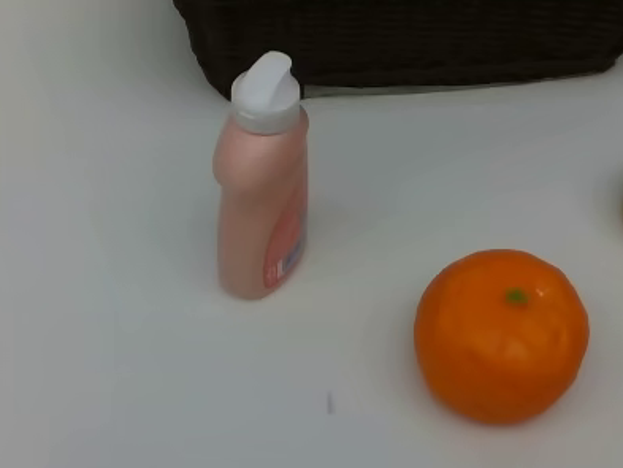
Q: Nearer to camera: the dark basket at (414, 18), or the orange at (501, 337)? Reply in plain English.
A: Going with the orange.
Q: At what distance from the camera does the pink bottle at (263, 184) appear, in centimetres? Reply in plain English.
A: About 39.8 cm from the camera.
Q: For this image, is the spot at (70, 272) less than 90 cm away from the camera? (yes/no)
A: yes
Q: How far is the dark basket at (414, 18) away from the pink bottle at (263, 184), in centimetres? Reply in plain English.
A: roughly 15.2 cm
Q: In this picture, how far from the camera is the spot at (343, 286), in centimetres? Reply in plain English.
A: 45.9 cm.
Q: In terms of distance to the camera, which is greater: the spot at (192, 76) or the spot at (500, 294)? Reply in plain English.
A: The spot at (192, 76) lies farther out.
